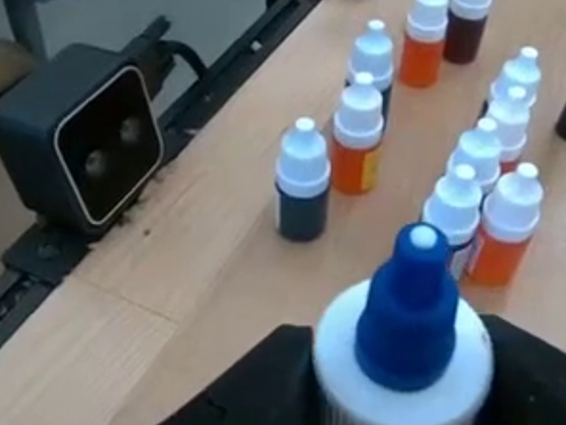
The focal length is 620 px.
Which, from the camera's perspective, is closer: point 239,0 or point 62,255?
point 62,255

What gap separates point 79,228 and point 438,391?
157 millimetres

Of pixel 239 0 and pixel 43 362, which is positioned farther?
pixel 239 0

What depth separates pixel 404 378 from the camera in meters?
0.085

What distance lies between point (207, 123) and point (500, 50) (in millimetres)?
150

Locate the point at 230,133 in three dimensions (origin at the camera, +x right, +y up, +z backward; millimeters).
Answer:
(-21, 33, -263)

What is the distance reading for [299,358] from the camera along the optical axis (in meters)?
0.086

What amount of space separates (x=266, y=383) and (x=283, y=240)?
148 mm

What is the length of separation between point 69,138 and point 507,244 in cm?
14.0

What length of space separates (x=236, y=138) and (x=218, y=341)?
94 millimetres

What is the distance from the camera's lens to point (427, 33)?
0.263 meters

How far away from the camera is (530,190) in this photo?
184 mm

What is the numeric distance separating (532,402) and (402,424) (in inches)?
0.70

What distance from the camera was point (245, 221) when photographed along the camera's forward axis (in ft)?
0.758

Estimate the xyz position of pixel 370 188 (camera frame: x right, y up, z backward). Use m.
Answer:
(0.034, 0.009, -0.241)

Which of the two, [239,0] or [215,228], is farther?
[239,0]

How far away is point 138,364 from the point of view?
7.63 inches

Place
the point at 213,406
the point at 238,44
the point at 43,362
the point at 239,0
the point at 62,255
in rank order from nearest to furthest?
1. the point at 213,406
2. the point at 43,362
3. the point at 62,255
4. the point at 238,44
5. the point at 239,0

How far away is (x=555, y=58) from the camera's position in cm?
29.8

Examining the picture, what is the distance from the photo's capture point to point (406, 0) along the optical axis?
331 millimetres

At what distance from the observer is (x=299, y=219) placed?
21.4 cm

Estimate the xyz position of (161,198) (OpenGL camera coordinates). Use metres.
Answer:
(-0.045, 0.005, -0.238)

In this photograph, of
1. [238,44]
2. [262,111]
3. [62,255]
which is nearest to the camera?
[62,255]
